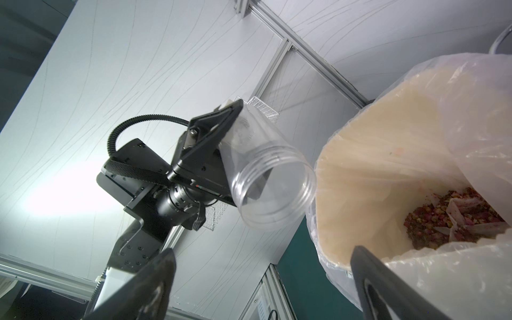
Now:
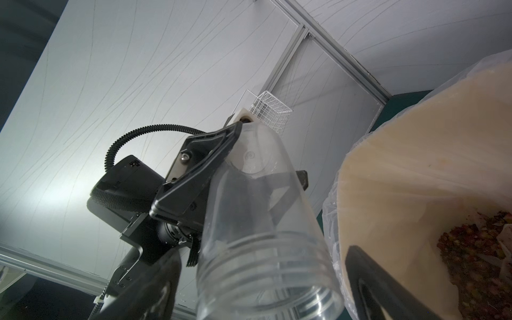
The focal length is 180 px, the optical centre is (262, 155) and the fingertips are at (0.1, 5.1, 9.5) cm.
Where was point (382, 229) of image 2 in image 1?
[352, 206]
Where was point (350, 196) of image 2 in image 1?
[326, 180]
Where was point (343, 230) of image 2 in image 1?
[319, 206]
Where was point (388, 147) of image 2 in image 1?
[356, 139]
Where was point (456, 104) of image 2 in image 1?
[401, 101]
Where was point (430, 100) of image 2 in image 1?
[382, 99]
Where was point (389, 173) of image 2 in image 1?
[358, 161]
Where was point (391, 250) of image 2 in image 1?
[359, 222]
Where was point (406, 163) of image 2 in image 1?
[371, 152]
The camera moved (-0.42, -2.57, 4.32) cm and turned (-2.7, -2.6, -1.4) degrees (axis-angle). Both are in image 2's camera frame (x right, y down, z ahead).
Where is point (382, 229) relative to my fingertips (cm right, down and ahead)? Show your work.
Match in image 1: (352, 206)
Lens distortion: small
Corrected for the turn = (352, 206) rotated by (2.7, 2.6, 1.4) degrees = (360, 200)
Shift in y = 200 - 229 = -29 px
Pixels from centre = 200 - 155 = 45 px
Depth = (focal length × move down - pixels from centre × move ahead) / shift = (180 × (-2.57) - 45 × 4.32) / (-29) = (-462.6 - 194.4) / (-29) = -657 / (-29) = 22.7 cm
Right of the camera ≈ 15.2 cm
Down from the camera ≈ 8.7 cm
Offset = (right, down, depth) - fingertips = (15.2, 8.7, 22.7) - (0.1, 5.1, 9.5) = (15.1, 3.6, 13.2) cm
Between the fingers? no
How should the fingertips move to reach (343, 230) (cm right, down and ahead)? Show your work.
Match in image 1: (319, 206)
Lens distortion: small
Corrected for the turn = (319, 206) rotated by (2.7, 2.6, 1.4) degrees = (326, 199)
Shift in y = 199 - 230 = -31 px
Pixels from centre = 199 - 155 = 44 px
Depth = (focal length × move down - pixels from centre × move ahead) / shift = (180 × (-2.57) - 44 × 4.32) / (-31) = (-462.6 - 190.08) / (-31) = -652.68 / (-31) = 21.1 cm
Right of the camera ≈ 9.5 cm
Down from the camera ≈ 8.2 cm
Offset = (right, down, depth) - fingertips = (9.5, 8.2, 21.1) - (0.1, 5.1, 9.5) = (9.4, 3.1, 11.6) cm
Between the fingers? no
